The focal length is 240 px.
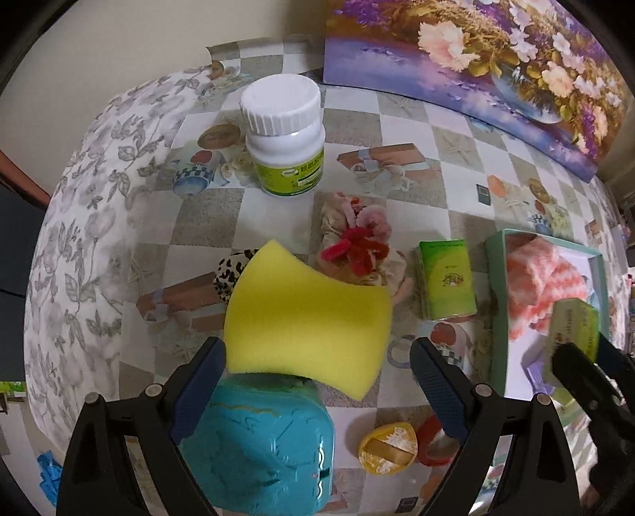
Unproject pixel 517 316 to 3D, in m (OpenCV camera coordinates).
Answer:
(0.178, 0.039, 0.158)

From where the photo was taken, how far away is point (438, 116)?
9.57 inches

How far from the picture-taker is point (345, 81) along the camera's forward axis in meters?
0.243

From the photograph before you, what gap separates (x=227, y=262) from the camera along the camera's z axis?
0.174 m

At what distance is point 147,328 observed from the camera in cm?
18.3

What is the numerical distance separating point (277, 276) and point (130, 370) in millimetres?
195

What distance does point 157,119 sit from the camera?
24.5 cm

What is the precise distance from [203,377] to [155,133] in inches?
12.91

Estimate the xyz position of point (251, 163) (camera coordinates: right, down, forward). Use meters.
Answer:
(-0.065, -0.110, 0.221)

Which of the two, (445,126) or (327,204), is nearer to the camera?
(327,204)

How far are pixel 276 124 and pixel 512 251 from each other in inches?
8.58

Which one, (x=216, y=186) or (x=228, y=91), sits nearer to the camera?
(x=216, y=186)

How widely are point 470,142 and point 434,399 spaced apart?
307 mm

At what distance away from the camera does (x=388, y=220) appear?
20.8 cm

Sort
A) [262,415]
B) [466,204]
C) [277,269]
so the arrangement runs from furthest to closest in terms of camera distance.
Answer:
1. [466,204]
2. [277,269]
3. [262,415]

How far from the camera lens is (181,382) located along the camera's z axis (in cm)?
7.2

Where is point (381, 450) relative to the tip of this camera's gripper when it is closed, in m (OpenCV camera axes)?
(0.051, 0.103, 0.017)

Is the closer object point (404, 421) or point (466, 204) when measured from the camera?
point (404, 421)

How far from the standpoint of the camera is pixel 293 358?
0.113 metres

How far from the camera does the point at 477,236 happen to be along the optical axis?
0.206 m

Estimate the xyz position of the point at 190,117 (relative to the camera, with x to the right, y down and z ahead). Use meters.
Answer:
(-0.167, -0.206, 0.242)

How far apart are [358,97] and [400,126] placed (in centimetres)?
6.8

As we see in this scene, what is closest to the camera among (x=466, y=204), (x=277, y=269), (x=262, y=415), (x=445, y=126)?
(x=262, y=415)

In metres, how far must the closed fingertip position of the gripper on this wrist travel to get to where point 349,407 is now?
0.089

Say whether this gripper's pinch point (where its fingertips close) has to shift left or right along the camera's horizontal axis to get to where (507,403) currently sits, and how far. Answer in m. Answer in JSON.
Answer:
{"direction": "right", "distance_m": 0.066}

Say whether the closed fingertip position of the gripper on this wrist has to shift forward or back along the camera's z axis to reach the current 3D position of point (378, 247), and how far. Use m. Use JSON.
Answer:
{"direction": "forward", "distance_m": 0.031}

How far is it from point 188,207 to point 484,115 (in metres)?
0.410
